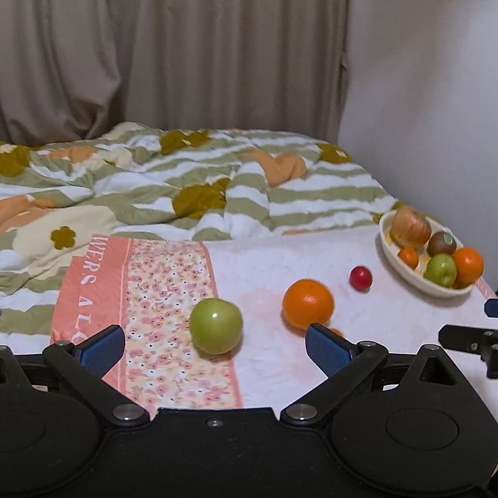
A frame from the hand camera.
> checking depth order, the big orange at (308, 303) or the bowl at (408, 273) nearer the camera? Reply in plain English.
Looks like the big orange.
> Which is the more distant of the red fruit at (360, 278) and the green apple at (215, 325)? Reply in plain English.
the red fruit
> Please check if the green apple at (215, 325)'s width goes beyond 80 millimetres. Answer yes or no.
No.
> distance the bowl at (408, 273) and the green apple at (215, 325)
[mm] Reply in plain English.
They're about 283 millimetres apart.
